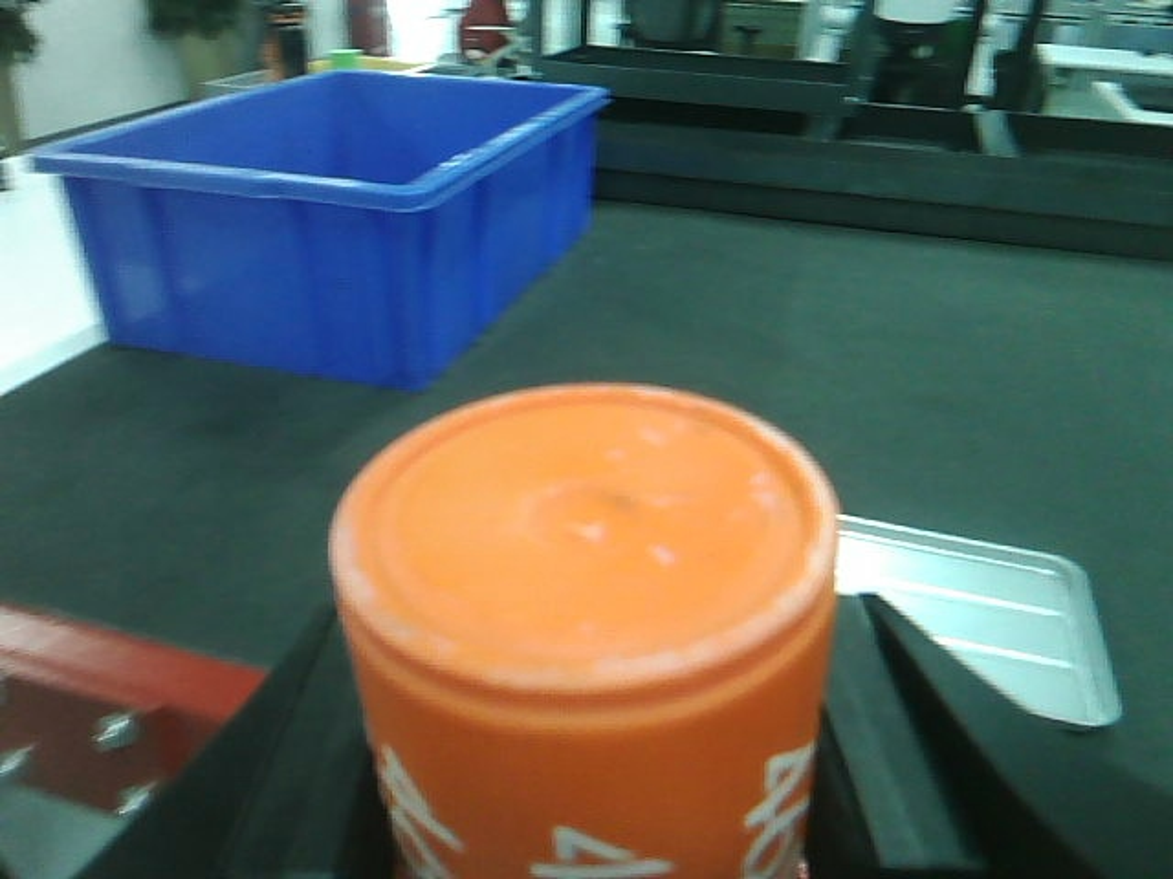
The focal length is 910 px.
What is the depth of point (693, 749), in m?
0.094
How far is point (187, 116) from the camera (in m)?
0.834
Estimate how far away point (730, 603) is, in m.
0.074
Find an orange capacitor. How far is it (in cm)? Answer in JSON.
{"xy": [583, 607], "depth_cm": 7.4}
